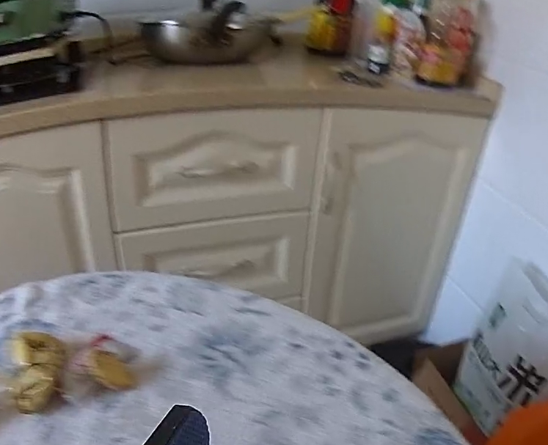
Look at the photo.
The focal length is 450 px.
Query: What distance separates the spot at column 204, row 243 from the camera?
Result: 93.7 centimeters.
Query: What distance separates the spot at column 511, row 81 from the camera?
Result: 90.2 centimeters.
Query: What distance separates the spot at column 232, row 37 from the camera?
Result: 90.8 centimeters.
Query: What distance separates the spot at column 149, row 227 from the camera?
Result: 87.9 centimeters.
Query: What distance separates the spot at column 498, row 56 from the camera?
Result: 93.4 centimeters.
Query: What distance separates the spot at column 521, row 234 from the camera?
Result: 91.3 centimeters.
